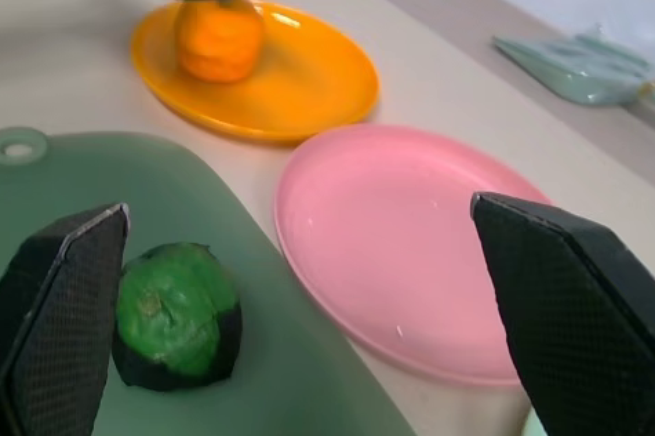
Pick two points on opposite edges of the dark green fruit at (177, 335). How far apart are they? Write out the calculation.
Physical size ≈ 5.7 cm
Edges: (177, 243), (177, 388)
Apparent size = 388 - 243 = 145 px
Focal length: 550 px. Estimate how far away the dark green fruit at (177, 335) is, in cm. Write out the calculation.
Depth = focal length × physical size / apparent size = 550 × 5.7 / 145 = 21.6 cm
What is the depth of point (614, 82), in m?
0.527
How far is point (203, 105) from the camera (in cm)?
39.2
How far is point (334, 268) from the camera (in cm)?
30.2
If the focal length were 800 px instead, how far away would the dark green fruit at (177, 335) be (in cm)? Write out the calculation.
Depth = focal length × physical size / apparent size = 800 × 5.7 / 145 = 31.4 cm
